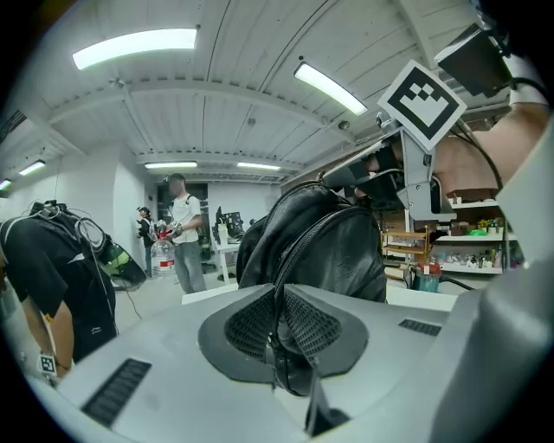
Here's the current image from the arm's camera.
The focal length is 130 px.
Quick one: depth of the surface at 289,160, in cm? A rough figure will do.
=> around 396 cm
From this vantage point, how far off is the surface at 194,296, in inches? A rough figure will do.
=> around 16 in
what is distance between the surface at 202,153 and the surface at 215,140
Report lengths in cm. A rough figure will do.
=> around 63 cm
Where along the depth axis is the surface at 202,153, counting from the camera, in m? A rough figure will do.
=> around 2.76 m
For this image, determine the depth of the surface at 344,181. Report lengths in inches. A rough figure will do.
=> around 6 in
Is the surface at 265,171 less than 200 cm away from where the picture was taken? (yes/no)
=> no
